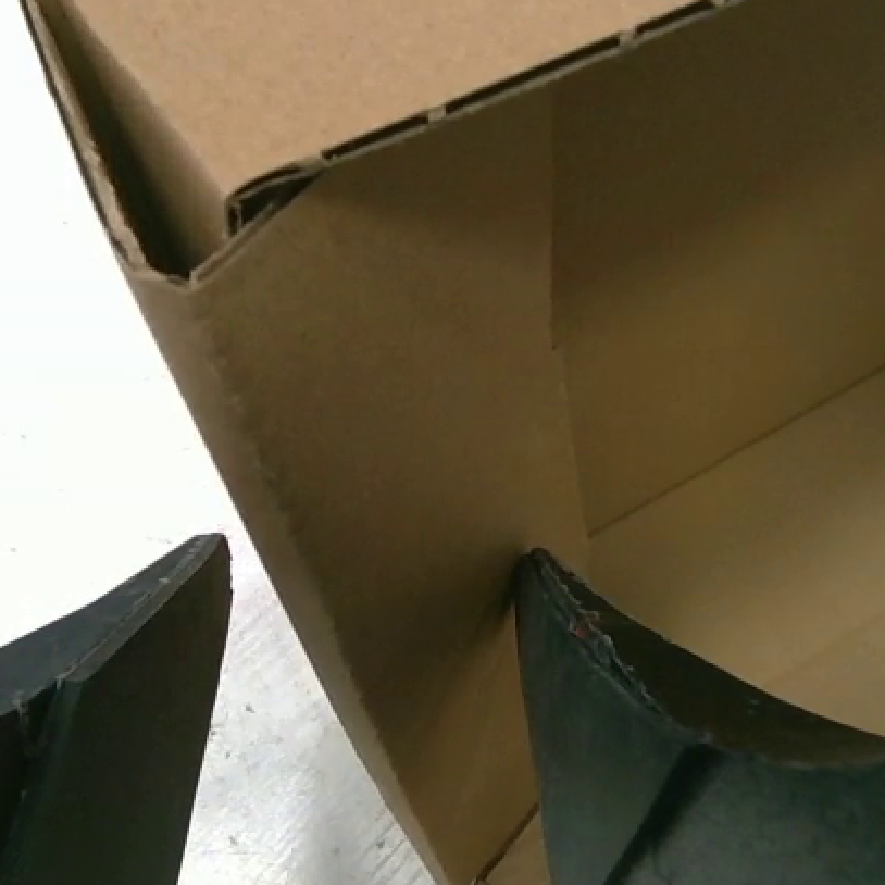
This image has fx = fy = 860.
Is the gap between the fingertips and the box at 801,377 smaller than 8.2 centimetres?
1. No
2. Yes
1. No
